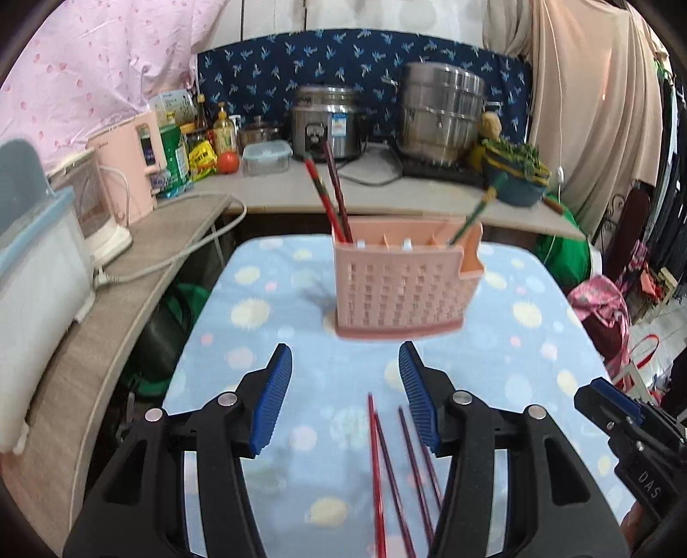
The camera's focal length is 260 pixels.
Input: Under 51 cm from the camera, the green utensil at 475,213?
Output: Yes
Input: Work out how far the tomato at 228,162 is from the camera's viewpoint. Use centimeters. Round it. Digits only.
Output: 72
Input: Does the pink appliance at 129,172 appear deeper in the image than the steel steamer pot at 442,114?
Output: No
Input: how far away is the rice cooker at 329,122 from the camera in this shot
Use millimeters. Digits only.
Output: 704
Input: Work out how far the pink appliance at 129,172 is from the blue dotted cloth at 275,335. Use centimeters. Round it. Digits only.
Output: 51
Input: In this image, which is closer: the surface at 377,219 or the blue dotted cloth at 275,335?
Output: surface at 377,219
